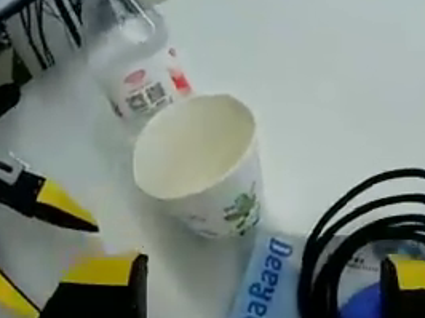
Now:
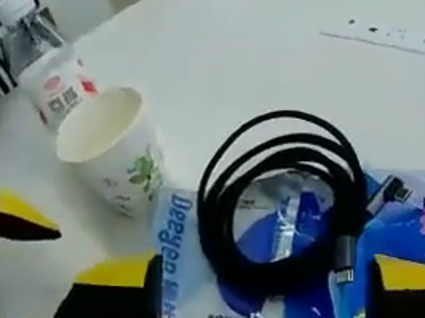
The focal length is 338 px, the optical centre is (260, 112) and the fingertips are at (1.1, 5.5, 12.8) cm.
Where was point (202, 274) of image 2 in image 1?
out of view
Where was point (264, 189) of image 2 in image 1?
[378, 249]
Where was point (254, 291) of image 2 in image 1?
out of view
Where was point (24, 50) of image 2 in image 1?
[101, 20]
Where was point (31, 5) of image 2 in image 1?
out of view
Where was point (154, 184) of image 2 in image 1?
[249, 221]
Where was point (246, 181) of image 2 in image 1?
[363, 241]
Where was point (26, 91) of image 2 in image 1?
[98, 79]
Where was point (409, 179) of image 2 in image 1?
out of view
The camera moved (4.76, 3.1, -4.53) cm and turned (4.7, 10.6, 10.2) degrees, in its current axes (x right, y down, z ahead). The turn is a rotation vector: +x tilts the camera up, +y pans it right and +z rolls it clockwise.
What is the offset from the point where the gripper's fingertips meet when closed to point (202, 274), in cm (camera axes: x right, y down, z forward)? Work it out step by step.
Same point in image 1: out of view, so can't triangulate
Depth: about 18.9 cm
Right of the camera: about -3.6 cm
Down from the camera: about 10.0 cm
Offset = (right, down, depth) - fingertips = (-3.6, 10.0, 18.9) - (1.1, 5.5, 12.8) = (-4.7, 4.5, 6.1) cm
Between the fingers? no
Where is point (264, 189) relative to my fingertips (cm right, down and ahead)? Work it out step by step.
Same point in image 1: (378, 249)
Lens distortion: too large to triangulate
Depth: about 22.6 cm
Right of the camera = (x - centre x) * depth / focal length = (264 - 260) * 22.6 / 338 = 0.3 cm
Down from the camera = (y - centre y) * depth / focal length = (189 - 112) * 22.6 / 338 = 5.1 cm
Offset = (right, down, depth) - fingertips = (0.3, 5.1, 22.6) - (1.1, 5.5, 12.8) = (-0.8, -0.4, 9.8) cm
Between the fingers? no
